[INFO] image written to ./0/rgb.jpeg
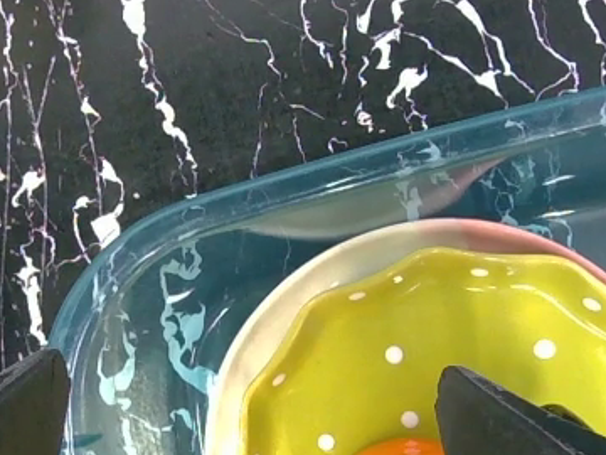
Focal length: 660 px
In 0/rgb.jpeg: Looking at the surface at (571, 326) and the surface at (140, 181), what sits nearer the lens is the surface at (571, 326).
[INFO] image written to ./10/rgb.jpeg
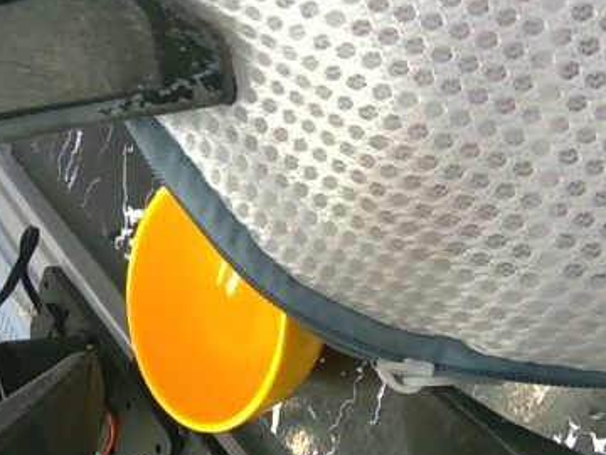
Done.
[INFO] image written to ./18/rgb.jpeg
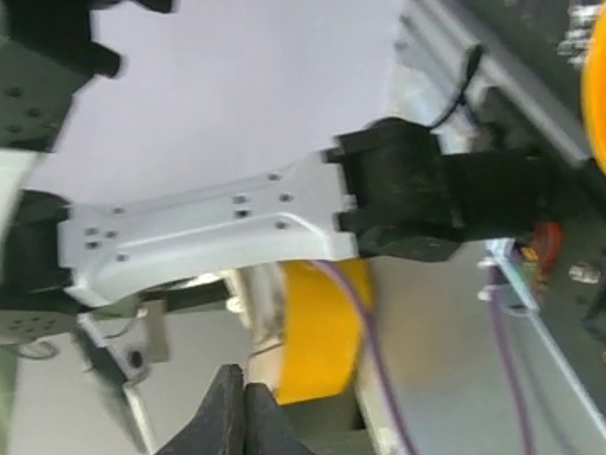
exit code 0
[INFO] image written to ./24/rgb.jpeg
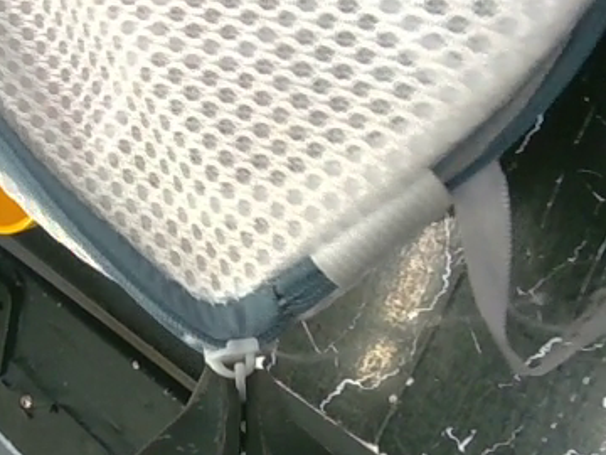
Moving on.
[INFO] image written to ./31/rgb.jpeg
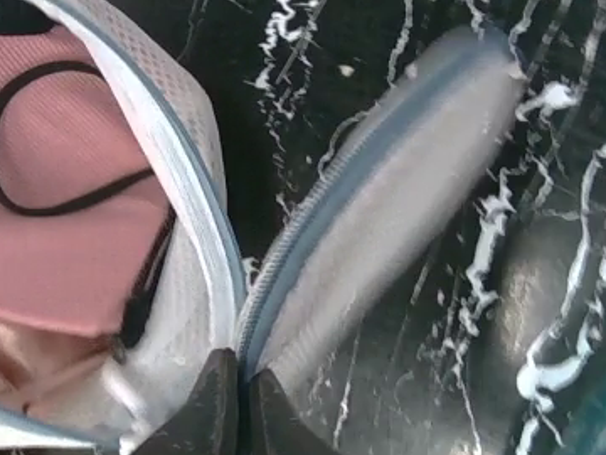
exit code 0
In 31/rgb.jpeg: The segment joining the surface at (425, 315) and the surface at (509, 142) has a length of 8 cm.
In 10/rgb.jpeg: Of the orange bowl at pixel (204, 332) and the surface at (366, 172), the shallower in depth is the surface at (366, 172).
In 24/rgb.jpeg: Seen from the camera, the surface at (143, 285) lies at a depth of 13 cm.
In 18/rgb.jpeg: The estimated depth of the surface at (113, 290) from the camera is 44 cm.
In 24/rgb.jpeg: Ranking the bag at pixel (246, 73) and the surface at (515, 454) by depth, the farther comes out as the surface at (515, 454).
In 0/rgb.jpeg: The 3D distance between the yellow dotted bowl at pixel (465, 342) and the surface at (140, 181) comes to 17 cm.
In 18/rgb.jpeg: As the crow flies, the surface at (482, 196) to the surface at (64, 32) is 30 cm.
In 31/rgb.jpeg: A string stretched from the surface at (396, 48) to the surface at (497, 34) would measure 4 cm.
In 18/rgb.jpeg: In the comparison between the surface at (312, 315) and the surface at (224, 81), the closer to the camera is the surface at (224, 81).
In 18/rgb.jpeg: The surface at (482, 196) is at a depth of 45 cm.
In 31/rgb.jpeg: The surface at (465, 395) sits 28 cm from the camera.
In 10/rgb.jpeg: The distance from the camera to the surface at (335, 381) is 30 cm.
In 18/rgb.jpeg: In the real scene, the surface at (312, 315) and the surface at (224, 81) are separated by 31 cm, point to point.
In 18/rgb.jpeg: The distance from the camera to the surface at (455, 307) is 64 cm.
